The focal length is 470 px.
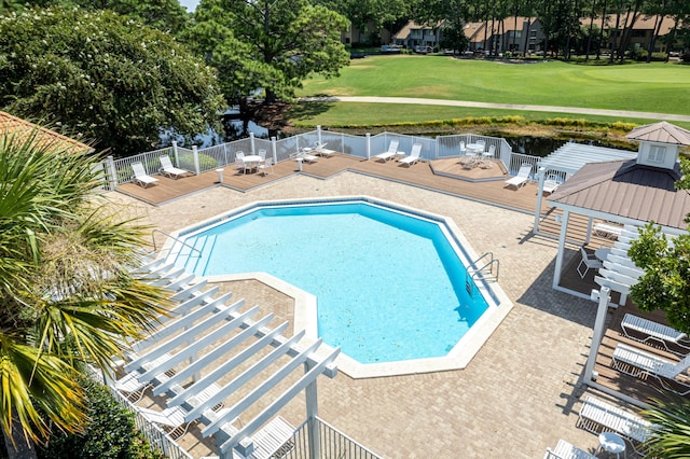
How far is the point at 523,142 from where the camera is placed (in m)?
31.3

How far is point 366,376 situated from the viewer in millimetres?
9414

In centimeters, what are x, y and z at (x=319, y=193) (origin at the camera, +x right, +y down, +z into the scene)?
(-106, -151, 1961)

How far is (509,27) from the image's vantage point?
77.4 m

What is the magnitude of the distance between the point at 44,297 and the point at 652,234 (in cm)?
769

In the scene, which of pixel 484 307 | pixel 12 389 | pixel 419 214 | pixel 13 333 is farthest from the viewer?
pixel 419 214

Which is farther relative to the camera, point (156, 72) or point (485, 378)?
point (156, 72)

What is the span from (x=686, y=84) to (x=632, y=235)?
3709 cm

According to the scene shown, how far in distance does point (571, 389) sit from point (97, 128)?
71.4 feet

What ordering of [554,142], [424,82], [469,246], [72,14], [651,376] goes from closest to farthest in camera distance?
[651,376]
[469,246]
[72,14]
[554,142]
[424,82]

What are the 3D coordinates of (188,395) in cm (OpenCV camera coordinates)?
(-204, 216, 611)

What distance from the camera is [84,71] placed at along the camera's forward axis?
20.7m

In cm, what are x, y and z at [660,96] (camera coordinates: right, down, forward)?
(2434, -1028, 3631)

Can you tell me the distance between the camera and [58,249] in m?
4.92

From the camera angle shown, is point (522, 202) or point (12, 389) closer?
point (12, 389)

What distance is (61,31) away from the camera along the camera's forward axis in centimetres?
2070

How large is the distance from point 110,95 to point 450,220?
16.1 meters

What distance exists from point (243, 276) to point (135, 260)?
7844 mm

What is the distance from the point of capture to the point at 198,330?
7.25m

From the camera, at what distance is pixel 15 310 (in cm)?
500

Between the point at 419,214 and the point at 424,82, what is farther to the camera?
the point at 424,82

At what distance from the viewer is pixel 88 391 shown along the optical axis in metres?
6.73

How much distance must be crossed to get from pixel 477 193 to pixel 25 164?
16.4 metres
